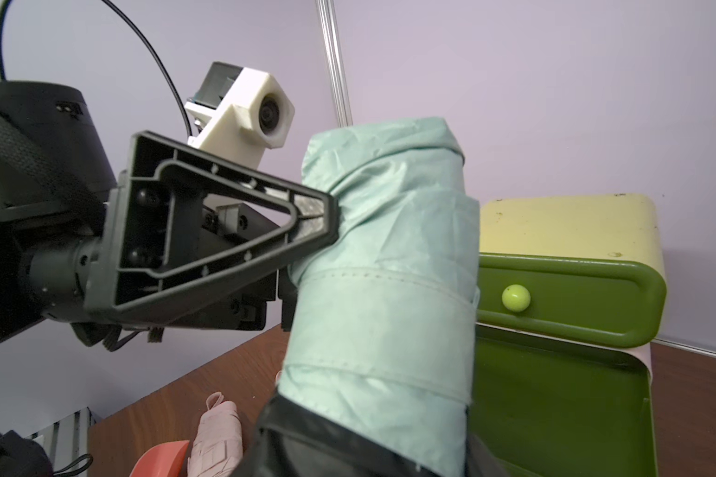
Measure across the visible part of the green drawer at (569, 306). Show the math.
Real span ≈ 6.6 cm
Endpoints: (568, 338), (573, 258)
Span in pixels = √((573 − 568)² + (338 − 258)²) = 80 px
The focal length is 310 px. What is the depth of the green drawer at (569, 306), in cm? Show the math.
Depth = focal length × real span ÷ span in pixels = 310 × 6.6 ÷ 80 = 25.6 cm
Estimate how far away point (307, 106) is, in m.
0.780
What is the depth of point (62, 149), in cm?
15.2
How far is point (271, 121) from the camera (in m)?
0.193
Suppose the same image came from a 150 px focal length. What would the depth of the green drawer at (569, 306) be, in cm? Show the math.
Depth = focal length × real span ÷ span in pixels = 150 × 6.6 ÷ 80 = 12.4 cm
